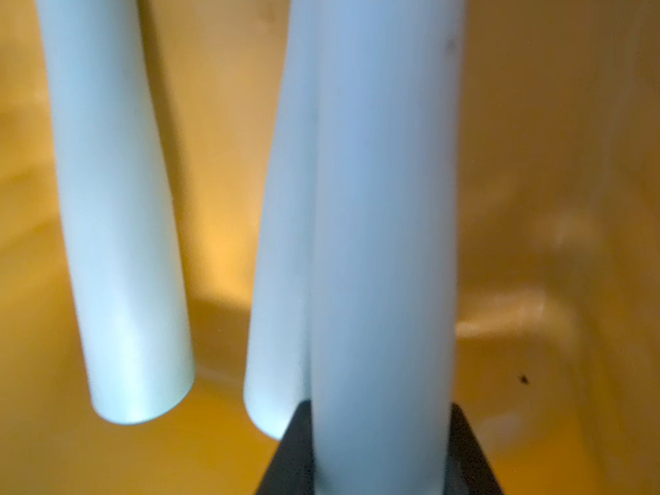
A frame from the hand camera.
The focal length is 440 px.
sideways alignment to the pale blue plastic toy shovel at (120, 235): Left 0.052 m.
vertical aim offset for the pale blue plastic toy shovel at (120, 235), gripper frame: Up 0.037 m.
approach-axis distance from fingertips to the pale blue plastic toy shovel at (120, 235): 0.017 m.
